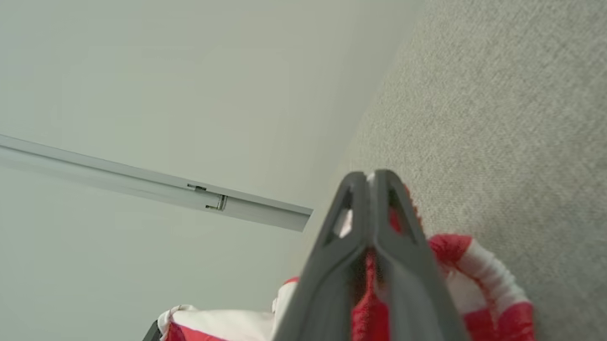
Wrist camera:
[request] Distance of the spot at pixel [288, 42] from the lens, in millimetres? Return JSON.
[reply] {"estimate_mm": 561}
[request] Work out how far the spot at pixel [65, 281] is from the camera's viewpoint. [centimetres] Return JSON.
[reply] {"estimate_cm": 84.8}
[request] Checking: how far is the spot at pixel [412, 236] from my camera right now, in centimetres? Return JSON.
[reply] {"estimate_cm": 8.2}
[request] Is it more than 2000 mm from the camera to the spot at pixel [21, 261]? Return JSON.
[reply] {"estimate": false}
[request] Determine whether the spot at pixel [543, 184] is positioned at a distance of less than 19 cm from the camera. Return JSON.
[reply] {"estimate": true}
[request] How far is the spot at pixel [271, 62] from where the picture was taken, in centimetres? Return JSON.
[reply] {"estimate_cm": 58.1}
